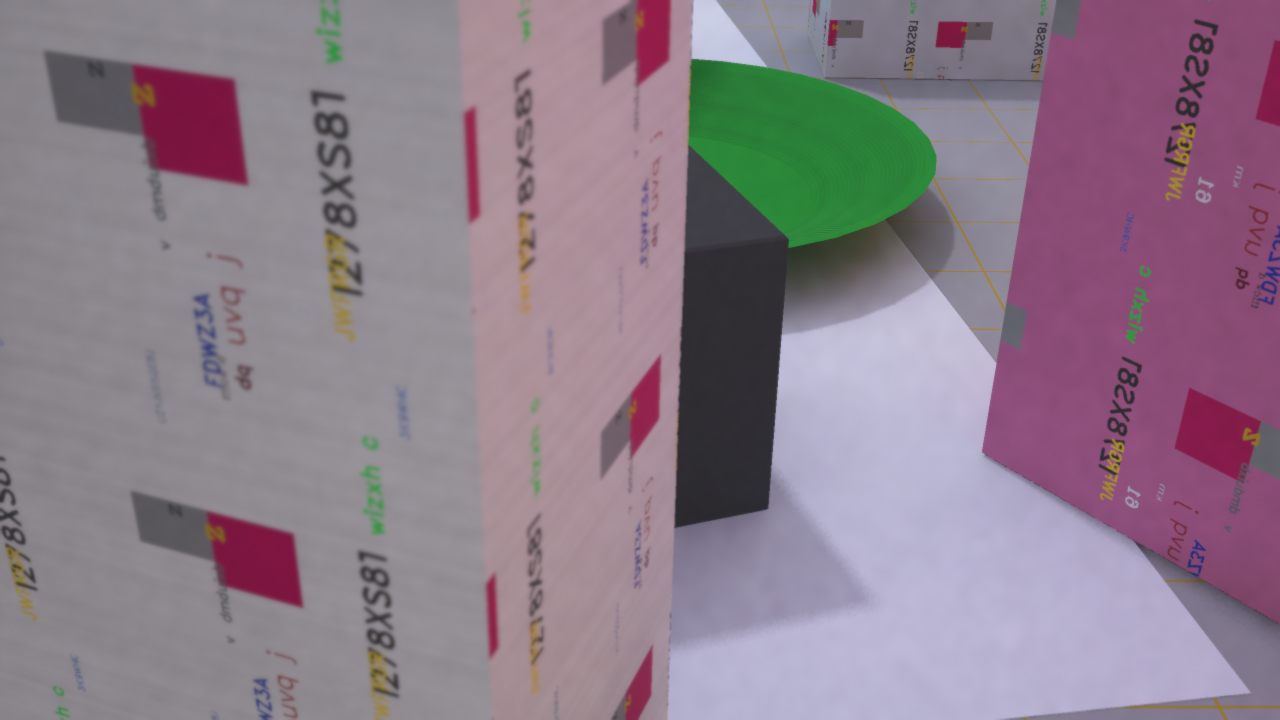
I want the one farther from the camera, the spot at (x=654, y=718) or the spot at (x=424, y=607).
the spot at (x=654, y=718)
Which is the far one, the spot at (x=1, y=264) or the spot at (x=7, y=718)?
the spot at (x=7, y=718)
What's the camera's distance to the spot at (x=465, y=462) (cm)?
14.5 cm
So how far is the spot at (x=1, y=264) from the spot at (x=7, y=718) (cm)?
7.8 cm
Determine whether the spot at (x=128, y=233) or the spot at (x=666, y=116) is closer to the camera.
the spot at (x=128, y=233)
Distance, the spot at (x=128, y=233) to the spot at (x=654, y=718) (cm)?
12.9 cm
